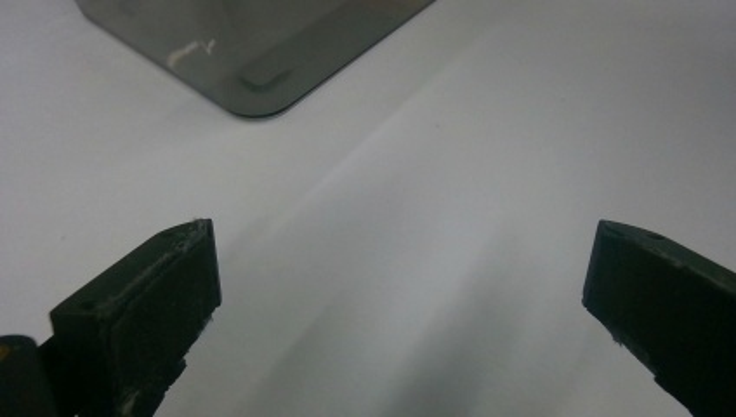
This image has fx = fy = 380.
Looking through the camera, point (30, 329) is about 0.126 m away.
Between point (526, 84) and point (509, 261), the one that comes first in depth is point (509, 261).
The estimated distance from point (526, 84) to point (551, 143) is 0.043 m.
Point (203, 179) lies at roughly 0.163 m from the camera.
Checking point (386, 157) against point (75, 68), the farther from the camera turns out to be point (75, 68).
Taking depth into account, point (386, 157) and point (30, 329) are 0.145 m apart.
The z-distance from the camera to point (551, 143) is 0.180 m.
